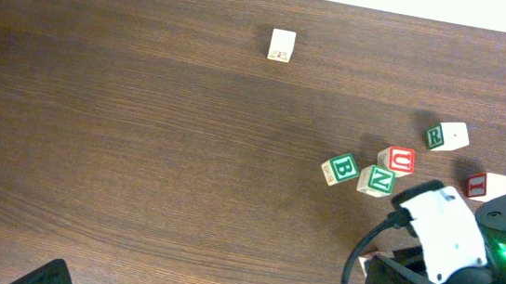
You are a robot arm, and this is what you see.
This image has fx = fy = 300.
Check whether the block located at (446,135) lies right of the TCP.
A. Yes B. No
A. Yes
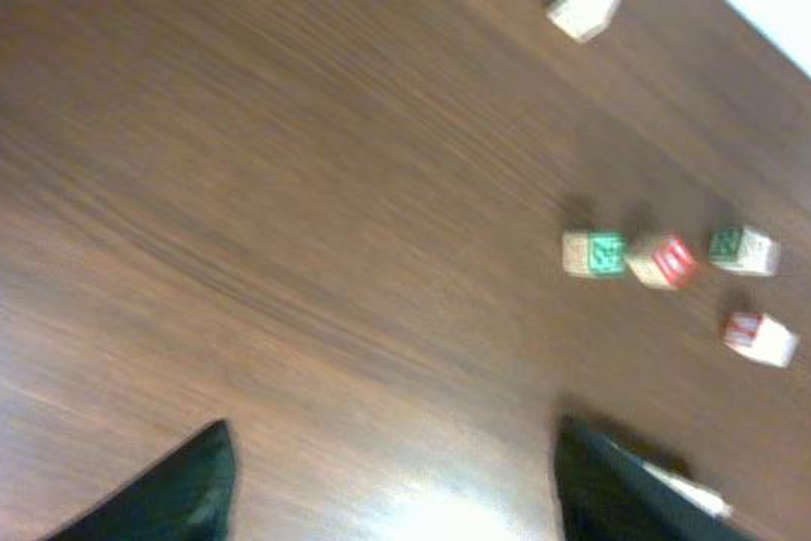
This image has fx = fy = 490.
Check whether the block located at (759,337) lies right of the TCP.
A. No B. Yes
B. Yes
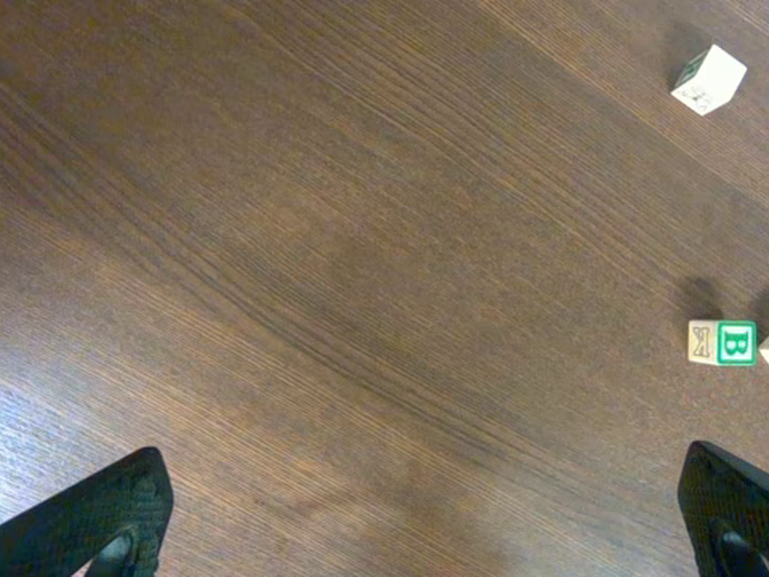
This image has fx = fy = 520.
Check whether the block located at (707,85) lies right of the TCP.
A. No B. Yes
B. Yes
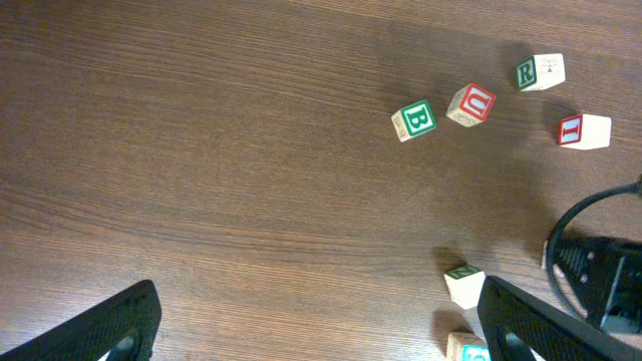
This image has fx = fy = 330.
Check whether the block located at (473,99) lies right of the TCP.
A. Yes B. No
A. Yes
